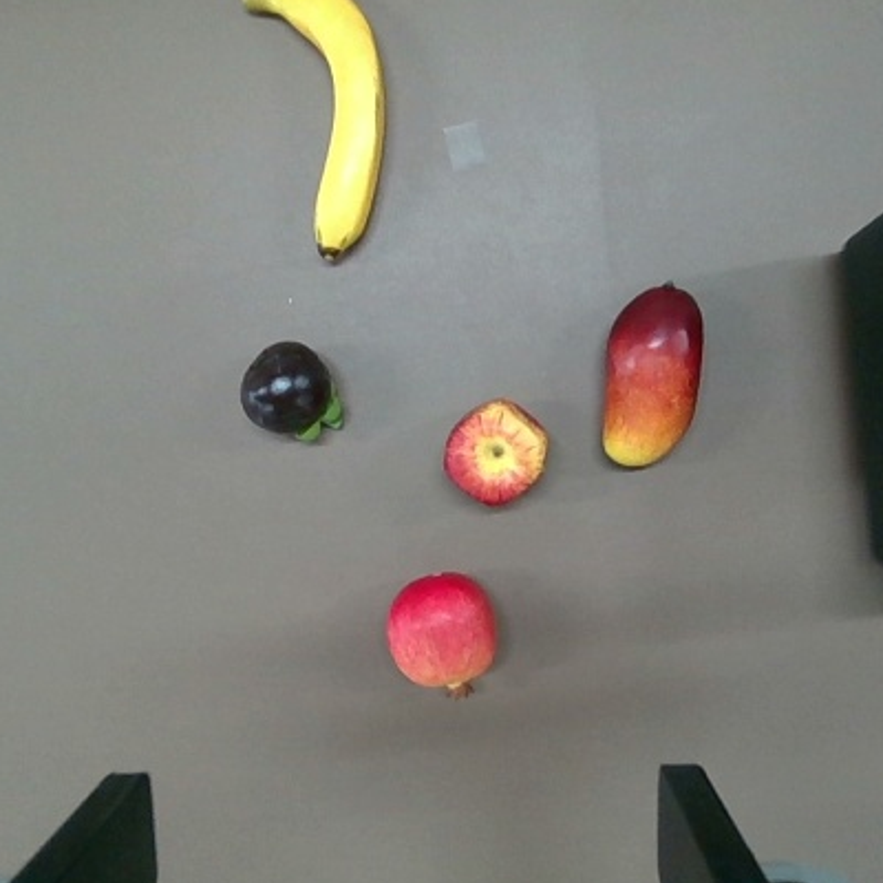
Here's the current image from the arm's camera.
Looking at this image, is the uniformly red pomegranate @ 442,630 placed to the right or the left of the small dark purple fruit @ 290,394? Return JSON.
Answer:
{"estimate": "right"}
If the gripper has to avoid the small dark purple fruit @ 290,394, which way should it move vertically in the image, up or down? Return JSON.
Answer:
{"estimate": "down"}
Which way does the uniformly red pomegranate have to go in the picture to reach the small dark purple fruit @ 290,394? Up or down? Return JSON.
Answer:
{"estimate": "up"}
